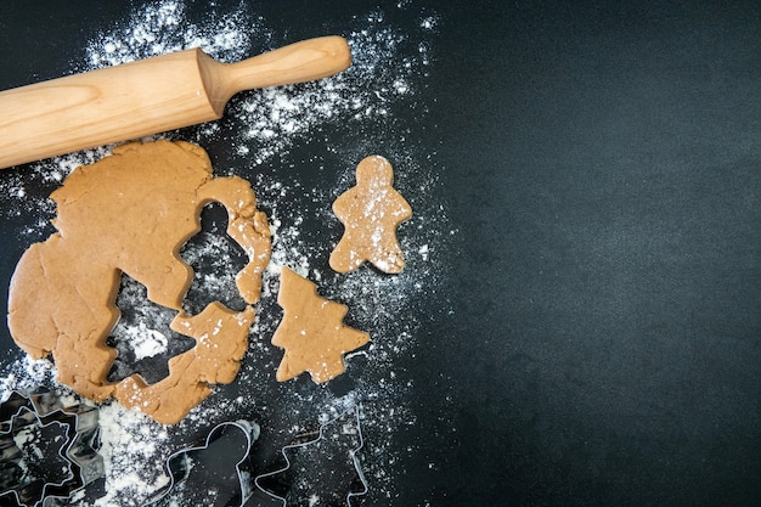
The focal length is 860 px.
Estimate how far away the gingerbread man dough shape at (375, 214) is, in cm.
60.0
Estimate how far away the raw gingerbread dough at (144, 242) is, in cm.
60.5
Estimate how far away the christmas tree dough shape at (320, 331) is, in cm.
59.7
